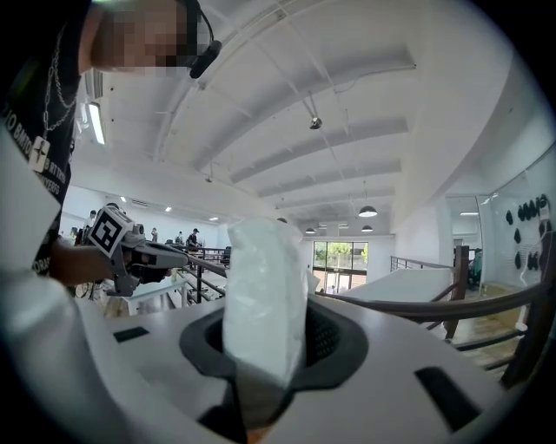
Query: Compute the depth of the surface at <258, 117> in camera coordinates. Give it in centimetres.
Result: 204.9 cm or so.
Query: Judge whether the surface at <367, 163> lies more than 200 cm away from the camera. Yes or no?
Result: yes
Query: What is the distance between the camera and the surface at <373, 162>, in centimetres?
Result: Maybe 305.5 cm.
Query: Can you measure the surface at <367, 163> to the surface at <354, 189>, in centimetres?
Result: roughly 141.3 cm
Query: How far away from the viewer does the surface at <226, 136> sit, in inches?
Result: That's 101.6 in.
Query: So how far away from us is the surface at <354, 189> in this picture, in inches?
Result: Roughly 175.2 in.
